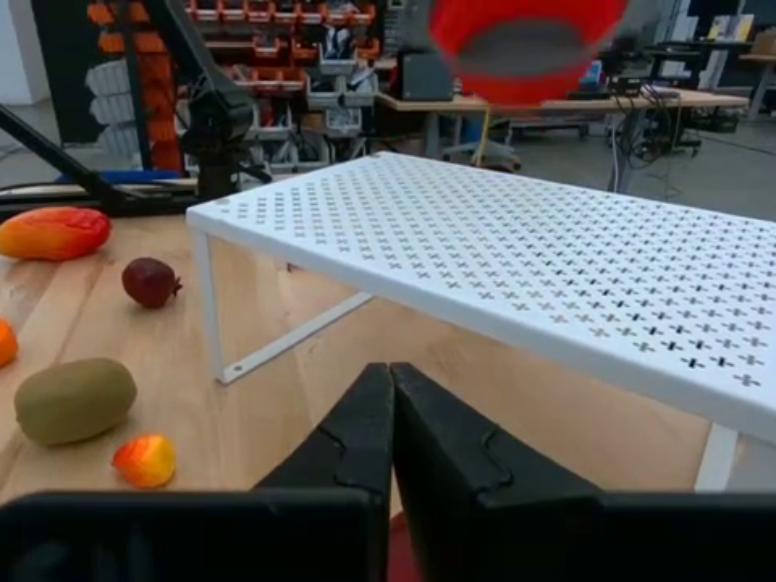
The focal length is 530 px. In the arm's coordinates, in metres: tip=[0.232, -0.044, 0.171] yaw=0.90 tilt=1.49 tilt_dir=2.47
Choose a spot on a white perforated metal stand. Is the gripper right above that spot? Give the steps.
White perforated metal stand: pixel (665, 296)
Where the gripper would land: below the picture
Offset right in the picture ≈ 0.133 m
Offset up in the picture ≈ 0.113 m
Picture right, in the arm's axes = (cos(yaw), sin(yaw)) = (cos(0.90), sin(0.90)) = (0.622, 0.783)
Picture up, in the arm's axes = (-sin(yaw), cos(yaw)) = (-0.783, 0.622)
Move = offset right × picture right + offset up × picture up = 0.133 × (0.622, 0.783) + 0.113 × (-0.783, 0.622) = (-0.006, 0.174) m
Goal = tip + move = (0.232, -0.044) + (-0.006, 0.174) = (0.226, 0.130) m
Distance to move = √((-0.006)² + 0.174²) = 0.174 m
Lined up (within 0.02 m)? 0.174 ≥ 0.02, so no
